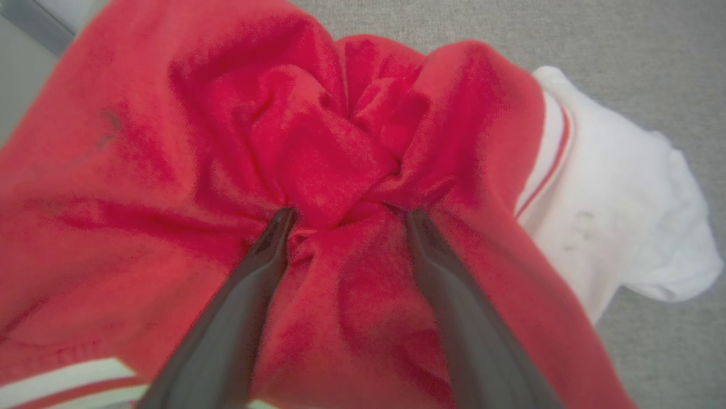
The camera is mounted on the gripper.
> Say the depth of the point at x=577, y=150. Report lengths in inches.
~2.9 inches
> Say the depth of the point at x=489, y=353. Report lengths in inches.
~2.2 inches
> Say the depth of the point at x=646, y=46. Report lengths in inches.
~5.1 inches
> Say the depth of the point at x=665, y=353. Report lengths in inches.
~3.7 inches
